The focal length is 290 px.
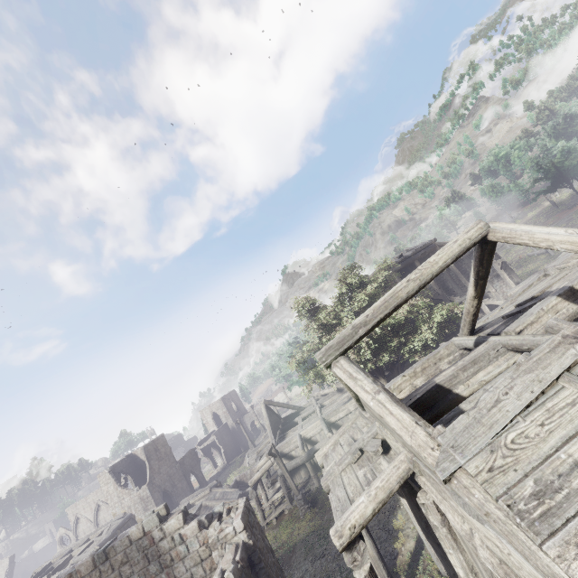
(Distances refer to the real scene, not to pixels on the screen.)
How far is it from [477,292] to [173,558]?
43.0ft

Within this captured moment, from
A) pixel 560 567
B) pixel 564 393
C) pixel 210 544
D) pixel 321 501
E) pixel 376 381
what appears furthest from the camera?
pixel 321 501

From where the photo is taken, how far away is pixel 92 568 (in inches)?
384

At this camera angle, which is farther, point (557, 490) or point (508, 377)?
point (508, 377)

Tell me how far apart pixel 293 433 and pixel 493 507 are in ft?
79.8

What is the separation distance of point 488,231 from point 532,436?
15.8 ft

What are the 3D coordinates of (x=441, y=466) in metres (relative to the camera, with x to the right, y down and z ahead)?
(1.97, 2.30, 3.75)

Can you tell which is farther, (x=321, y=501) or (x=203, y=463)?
(x=203, y=463)

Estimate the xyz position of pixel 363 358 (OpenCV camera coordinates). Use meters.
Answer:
(4.47, 4.14, 17.33)

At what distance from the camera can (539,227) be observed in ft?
19.3

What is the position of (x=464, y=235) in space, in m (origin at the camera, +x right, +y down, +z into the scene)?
(4.13, -1.26, 6.80)

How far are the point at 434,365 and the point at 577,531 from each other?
28.1 ft

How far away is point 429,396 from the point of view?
8.23 metres

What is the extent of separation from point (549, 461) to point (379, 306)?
389cm

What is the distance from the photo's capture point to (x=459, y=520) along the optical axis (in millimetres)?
4555

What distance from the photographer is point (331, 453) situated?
9.79 m

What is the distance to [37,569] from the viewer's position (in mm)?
28516

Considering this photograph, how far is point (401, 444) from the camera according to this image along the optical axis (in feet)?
21.9

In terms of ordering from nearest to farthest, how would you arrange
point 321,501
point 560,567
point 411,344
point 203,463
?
point 560,567, point 411,344, point 321,501, point 203,463

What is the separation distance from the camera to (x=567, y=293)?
873 centimetres

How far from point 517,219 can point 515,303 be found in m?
75.3

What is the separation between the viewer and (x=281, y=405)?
2917 centimetres

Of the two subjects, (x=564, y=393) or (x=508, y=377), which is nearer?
(x=564, y=393)
